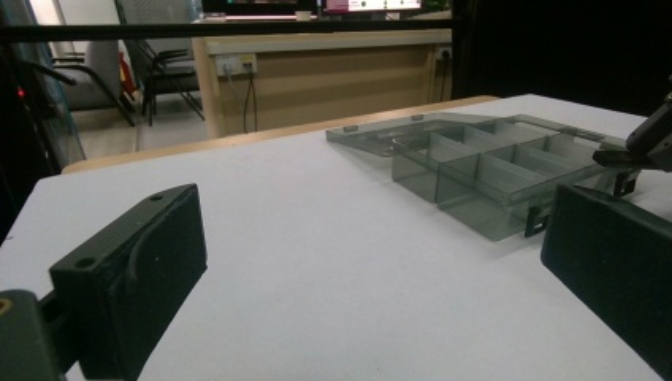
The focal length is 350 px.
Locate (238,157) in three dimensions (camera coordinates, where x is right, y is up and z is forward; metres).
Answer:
(-0.117, 0.039, 0.412)

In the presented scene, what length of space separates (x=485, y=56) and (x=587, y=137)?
767 mm

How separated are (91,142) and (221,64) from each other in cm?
142.3

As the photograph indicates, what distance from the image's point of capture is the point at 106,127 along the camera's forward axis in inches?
100.19

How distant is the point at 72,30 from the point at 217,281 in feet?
2.513

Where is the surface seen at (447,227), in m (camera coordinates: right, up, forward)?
(0.089, -0.029, 0.274)

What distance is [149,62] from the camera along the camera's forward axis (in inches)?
104.06

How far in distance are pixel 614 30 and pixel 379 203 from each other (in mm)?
799

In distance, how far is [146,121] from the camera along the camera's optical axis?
2.664 m

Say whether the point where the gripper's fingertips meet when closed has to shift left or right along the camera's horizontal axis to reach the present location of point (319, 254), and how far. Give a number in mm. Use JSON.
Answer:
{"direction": "left", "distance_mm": 22}

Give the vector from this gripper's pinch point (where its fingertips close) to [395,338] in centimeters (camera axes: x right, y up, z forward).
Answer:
(2.1, -7.6, 6.9)

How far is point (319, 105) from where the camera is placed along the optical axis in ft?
5.510

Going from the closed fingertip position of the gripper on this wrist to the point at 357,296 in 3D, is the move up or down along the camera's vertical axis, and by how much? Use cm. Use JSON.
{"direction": "down", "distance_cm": 6.2}

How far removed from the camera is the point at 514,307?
200 mm

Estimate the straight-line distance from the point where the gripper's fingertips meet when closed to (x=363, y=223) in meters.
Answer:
0.173

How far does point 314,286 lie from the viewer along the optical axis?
21.7cm

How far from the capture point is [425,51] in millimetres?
1753

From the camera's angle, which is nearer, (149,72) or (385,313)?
(385,313)

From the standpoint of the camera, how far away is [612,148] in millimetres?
305

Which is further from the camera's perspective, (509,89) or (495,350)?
(509,89)

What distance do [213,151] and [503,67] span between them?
88.1cm

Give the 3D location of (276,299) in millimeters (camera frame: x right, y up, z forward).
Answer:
(-36, -65, 208)

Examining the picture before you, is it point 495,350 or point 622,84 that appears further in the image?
point 622,84

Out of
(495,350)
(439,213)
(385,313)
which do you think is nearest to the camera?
(495,350)

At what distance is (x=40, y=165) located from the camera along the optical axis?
0.766 m

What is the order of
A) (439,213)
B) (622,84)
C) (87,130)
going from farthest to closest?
(87,130)
(622,84)
(439,213)

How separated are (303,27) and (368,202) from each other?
734 millimetres
